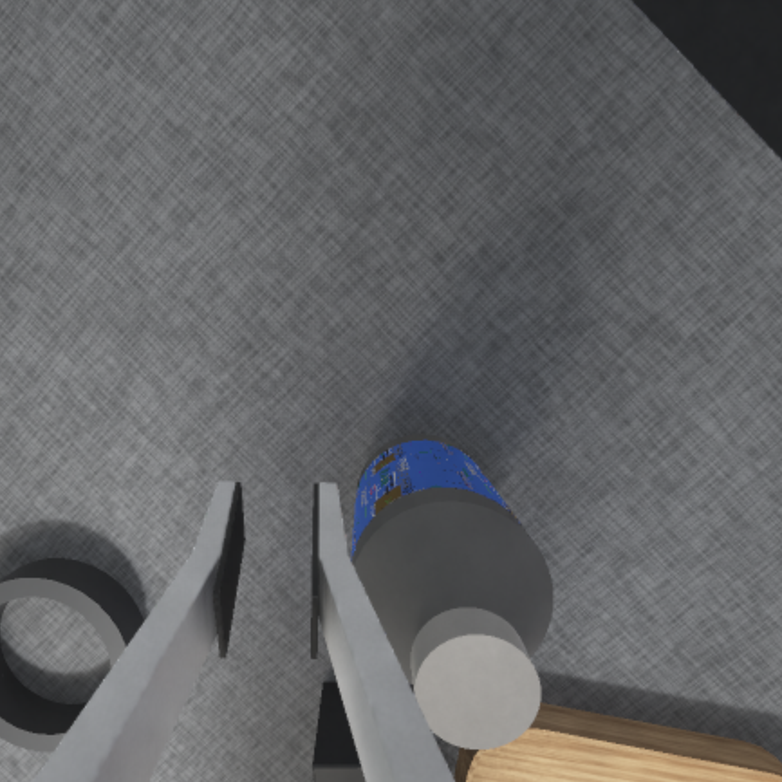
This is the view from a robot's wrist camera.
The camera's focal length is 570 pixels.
find the forward offset of the spot at pixel (239, 340) from the fingertips along the gripper's axis
Measure in cm.
Answer:
14.7 cm
what sideways move puts the gripper in line with the bottle? Measure in cm.
Answer:
4.7 cm right
Is the spot at pixel (775, 197) leftward or rightward of the gripper?
Answer:
right
how far ahead along the gripper direction is the spot at pixel (457, 304)
Measure in cm.
Answer:
14.6 cm
How far apart sideways are the gripper tips and the spot at pixel (457, 304), and in what direction? Measure in cm.
Answer:
7.8 cm right
